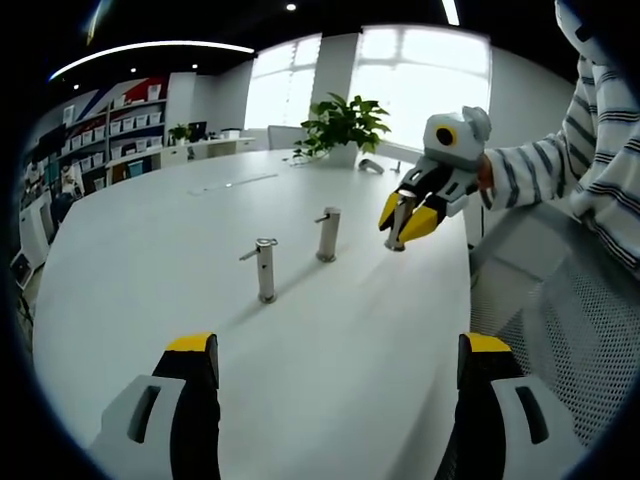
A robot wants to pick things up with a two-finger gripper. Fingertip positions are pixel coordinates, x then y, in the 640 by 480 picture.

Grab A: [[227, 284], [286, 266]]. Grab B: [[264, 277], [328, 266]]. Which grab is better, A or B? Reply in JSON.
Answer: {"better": "A", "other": "finger_hits_object"}

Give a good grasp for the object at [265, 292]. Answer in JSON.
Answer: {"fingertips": [[250, 260], [275, 287]]}

